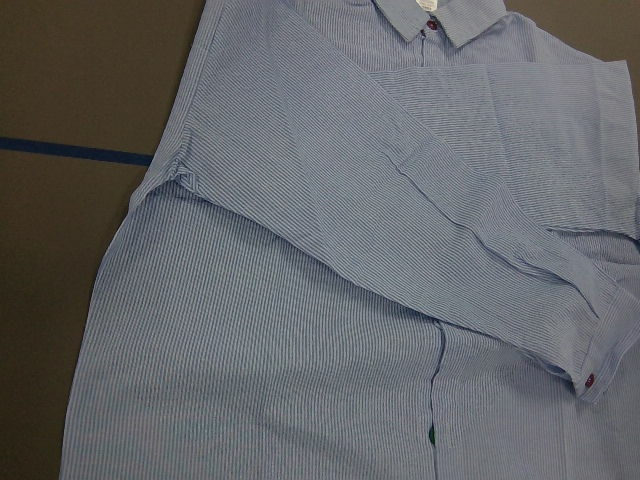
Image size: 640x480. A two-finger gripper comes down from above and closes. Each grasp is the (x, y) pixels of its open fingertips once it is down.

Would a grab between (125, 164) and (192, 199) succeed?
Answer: Yes

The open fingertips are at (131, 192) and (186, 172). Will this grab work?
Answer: No

